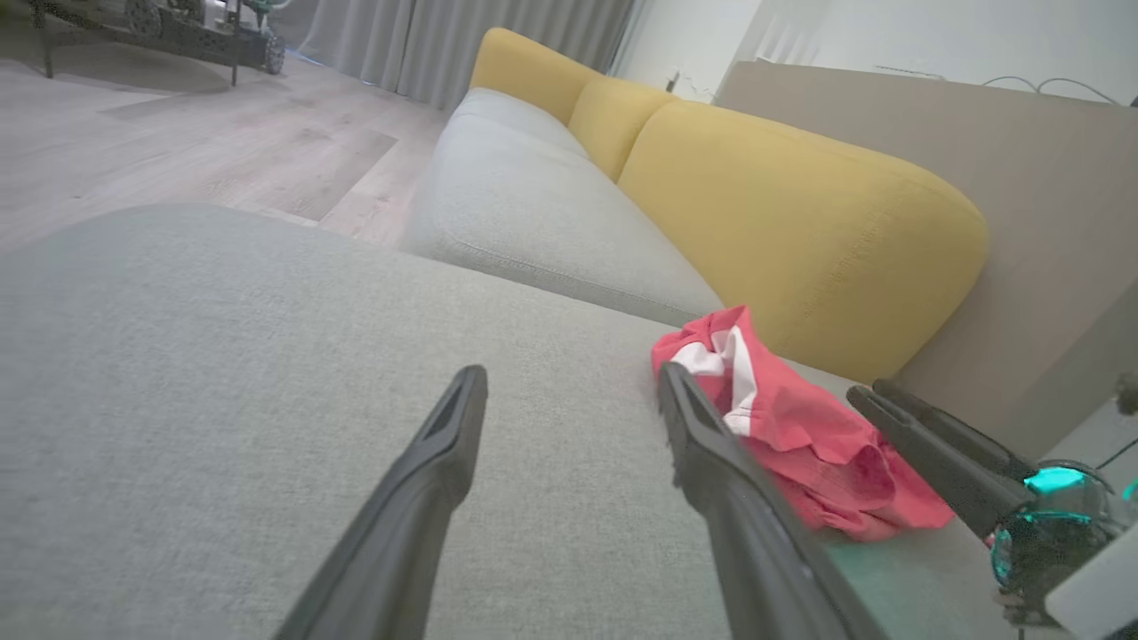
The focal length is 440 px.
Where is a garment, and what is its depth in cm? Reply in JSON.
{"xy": [855, 490], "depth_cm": 28.8}
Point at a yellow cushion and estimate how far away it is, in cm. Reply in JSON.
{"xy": [828, 236], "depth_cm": 70.3}
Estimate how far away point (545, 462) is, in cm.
25.2
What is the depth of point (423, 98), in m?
3.263
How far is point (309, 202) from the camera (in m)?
1.234
